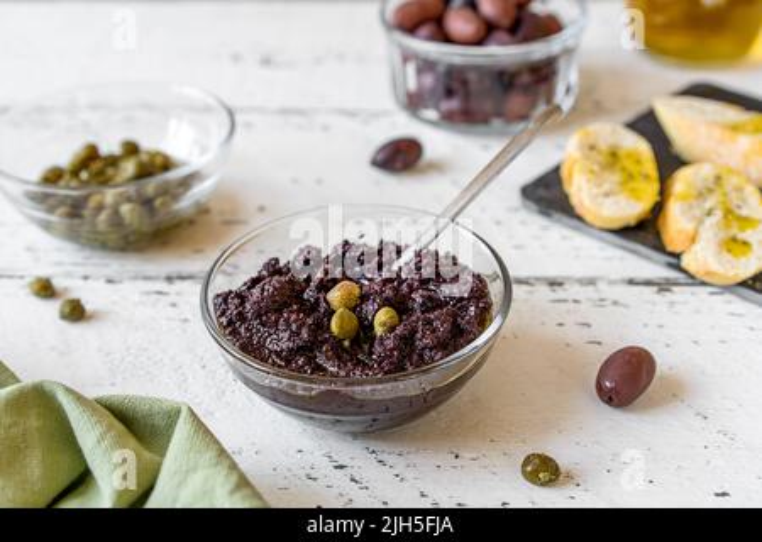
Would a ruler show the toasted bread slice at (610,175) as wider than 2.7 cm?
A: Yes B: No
A

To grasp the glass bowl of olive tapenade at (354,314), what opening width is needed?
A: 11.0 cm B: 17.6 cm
A

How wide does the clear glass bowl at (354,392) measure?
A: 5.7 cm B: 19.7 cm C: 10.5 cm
C

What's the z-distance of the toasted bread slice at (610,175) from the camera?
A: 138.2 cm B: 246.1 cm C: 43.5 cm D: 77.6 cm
D

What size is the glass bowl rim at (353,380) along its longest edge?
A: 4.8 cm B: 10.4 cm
B

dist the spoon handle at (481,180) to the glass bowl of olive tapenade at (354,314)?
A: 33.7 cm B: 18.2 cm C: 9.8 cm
C

